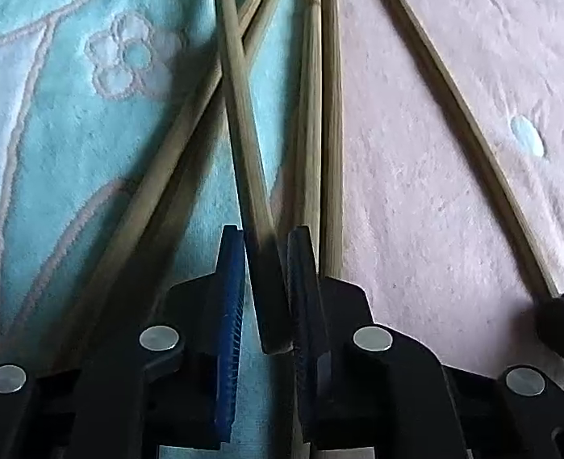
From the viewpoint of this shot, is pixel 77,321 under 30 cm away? yes
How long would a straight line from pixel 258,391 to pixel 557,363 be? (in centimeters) Looks like 11.1 cm.
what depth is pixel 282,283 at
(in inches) Roughly 4.9 in from the viewpoint.
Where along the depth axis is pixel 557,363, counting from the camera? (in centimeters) Around 16.1 cm.
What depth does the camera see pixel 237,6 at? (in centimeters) Around 18.2 cm.
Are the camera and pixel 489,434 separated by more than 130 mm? no
